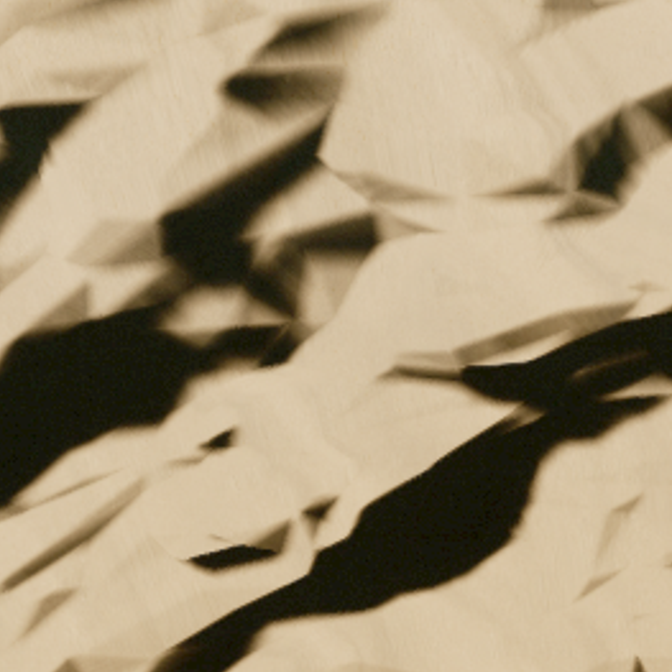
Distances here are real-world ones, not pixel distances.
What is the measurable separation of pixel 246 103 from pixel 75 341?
323 centimetres

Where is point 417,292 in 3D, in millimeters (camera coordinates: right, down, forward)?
(934, -410, 9069)

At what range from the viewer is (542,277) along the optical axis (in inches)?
349

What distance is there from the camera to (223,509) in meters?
9.88

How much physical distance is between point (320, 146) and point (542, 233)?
2.48 m

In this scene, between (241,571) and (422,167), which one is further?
(241,571)

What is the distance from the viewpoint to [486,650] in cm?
1058

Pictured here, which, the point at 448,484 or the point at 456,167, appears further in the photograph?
the point at 448,484

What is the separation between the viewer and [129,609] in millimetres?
10393

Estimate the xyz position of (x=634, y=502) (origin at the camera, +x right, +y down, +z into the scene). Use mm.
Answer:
(3961, 2177, 10157)

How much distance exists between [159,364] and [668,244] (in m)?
6.02

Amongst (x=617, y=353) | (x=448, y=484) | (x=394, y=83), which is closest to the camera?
(x=394, y=83)

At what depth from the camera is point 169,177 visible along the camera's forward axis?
870cm

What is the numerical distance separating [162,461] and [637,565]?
6.32 metres

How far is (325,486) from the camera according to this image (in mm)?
9537

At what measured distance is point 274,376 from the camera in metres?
10.1

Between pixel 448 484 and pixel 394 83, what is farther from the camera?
pixel 448 484

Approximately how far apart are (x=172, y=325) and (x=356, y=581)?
4.13 meters

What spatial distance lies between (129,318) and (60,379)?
1141mm

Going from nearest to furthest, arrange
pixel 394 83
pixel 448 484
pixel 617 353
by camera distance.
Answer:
1. pixel 394 83
2. pixel 617 353
3. pixel 448 484

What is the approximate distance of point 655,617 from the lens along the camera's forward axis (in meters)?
10.1

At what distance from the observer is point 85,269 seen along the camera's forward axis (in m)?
9.36

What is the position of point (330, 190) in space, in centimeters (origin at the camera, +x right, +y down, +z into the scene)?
(3, -142, 912)
